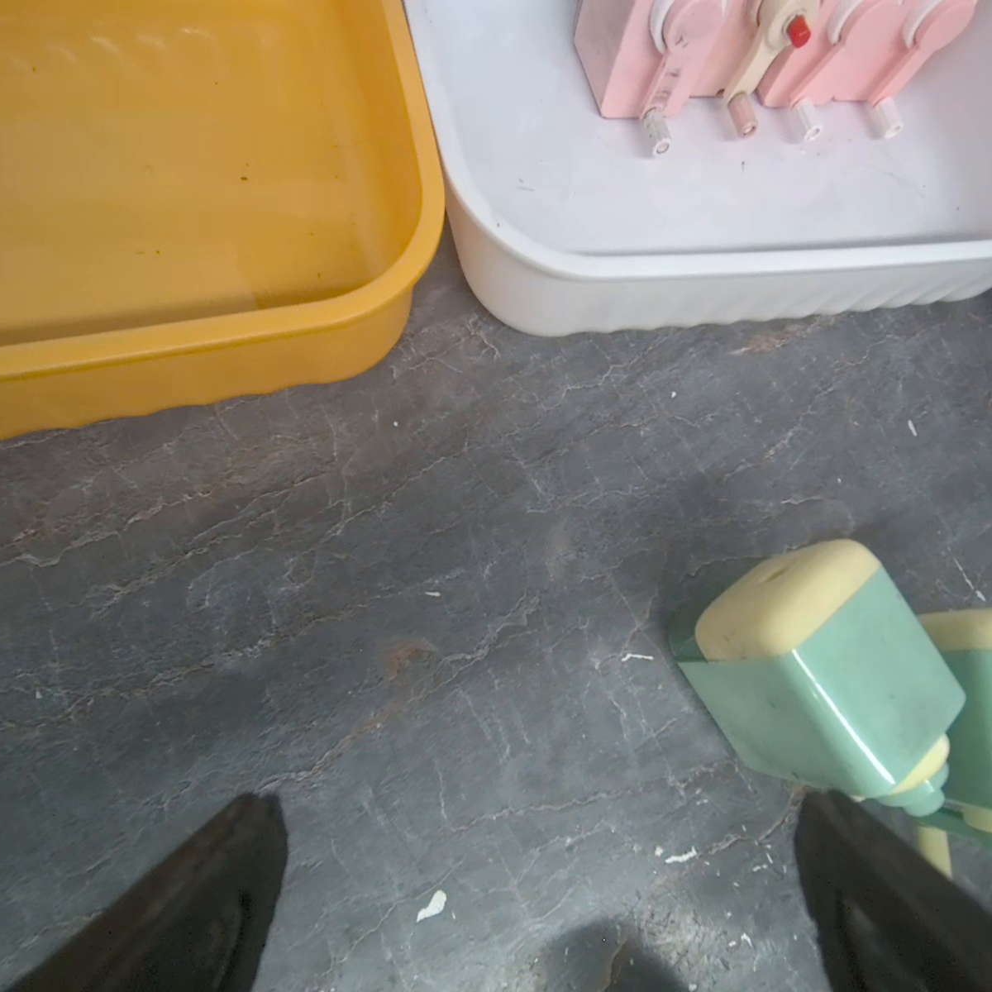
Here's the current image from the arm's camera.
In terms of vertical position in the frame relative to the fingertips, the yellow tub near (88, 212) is further up.
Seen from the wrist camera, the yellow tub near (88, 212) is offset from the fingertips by 189 millimeters to the left.
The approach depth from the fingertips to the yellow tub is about 198 millimeters.
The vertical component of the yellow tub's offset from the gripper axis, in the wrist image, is 85 millimeters up.
